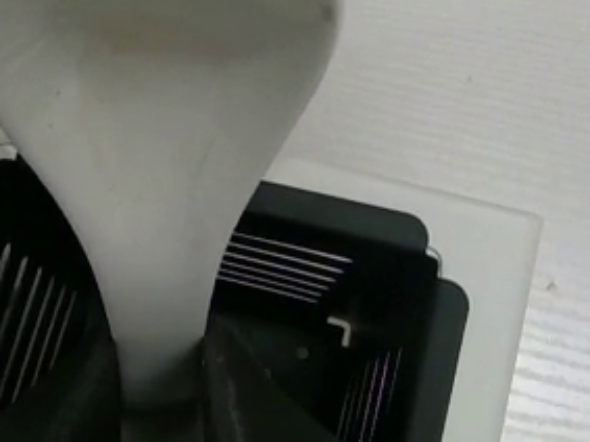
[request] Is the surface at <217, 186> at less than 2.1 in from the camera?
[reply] no
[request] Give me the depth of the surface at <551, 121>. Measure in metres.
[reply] 0.279 m
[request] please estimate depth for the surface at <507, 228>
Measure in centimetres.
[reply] 13.6 cm
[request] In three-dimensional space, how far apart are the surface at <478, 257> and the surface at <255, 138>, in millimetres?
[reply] 40 mm
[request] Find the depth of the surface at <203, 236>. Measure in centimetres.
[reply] 13.1 cm
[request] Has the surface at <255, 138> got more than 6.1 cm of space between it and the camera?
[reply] yes
